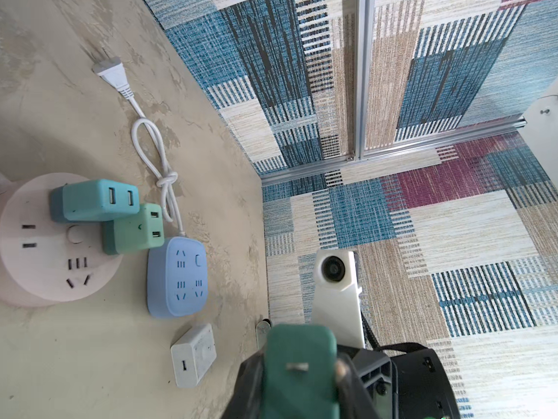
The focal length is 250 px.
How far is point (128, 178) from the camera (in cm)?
31.5
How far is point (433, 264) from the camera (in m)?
0.75
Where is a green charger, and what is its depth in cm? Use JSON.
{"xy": [132, 230], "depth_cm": 23.0}
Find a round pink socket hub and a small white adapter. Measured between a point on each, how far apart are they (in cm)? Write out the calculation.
Round pink socket hub: at (36, 260), depth ≈ 18.2 cm
Small white adapter: at (193, 354), depth ≈ 32.9 cm
Offset across the image ≈ 16.0 cm
Depth offset = 32.9 - 18.2 = 14.7 cm
Distance = √(offset across the image² + depth offset²) = √(16.0² + 14.7²) = 21.7 cm
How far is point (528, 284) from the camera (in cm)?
68.0
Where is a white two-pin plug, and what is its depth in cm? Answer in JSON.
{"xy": [113, 73], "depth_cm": 29.6}
